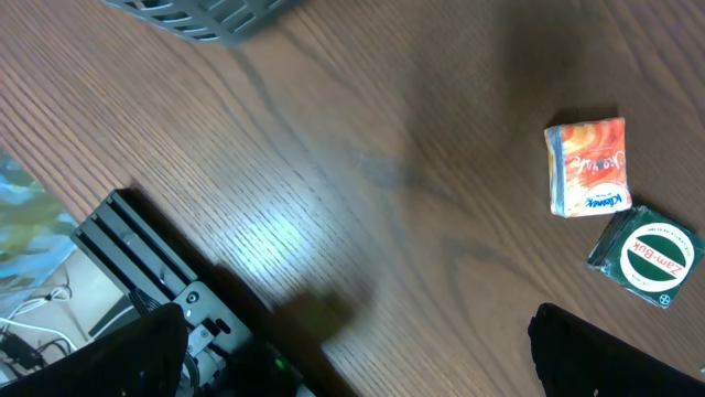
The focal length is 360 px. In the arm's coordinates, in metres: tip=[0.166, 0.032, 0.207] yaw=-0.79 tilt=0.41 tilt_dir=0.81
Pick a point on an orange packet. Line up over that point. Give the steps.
Orange packet: pixel (589, 165)
Spot straight below the gripper: (356, 225)
Offset right in the picture ≈ 0.178 m
Offset up in the picture ≈ 0.052 m
Picture right, in the arm's axes = (cos(yaw), sin(yaw)) = (cos(-0.79), sin(-0.79)) = (0.704, -0.710)
Picture up, in the arm's axes = (-sin(yaw), cos(yaw)) = (0.710, 0.704)
Move = offset right * picture right + offset up * picture up = 0.178 * (0.704, -0.710) + 0.052 * (0.710, 0.704) = (0.162, -0.090) m
New position = tip + move = (0.166, 0.032) + (0.162, -0.090) = (0.328, -0.058) m
Length of the move = sqrt(0.162^2 + (-0.090)^2) = 0.185 m
Lined up before the move (within 0.02 m)? 0.185 >= 0.02, so no
